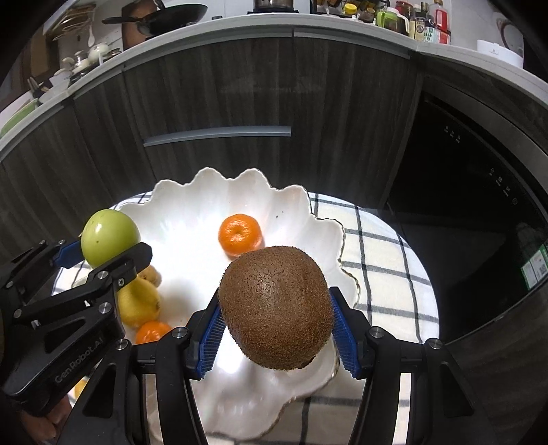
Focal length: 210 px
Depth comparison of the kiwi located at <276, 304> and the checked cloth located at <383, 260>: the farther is the checked cloth.
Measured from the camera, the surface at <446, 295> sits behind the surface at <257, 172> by 15.0 centimeters.
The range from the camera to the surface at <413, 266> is 23.7 centimeters.
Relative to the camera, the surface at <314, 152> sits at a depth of 69.4 centimeters.
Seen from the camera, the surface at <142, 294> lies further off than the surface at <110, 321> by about 10.3 centimeters.
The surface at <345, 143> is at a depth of 65.3 centimeters.
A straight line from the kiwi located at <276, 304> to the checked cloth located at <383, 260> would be 21.3 centimeters long.
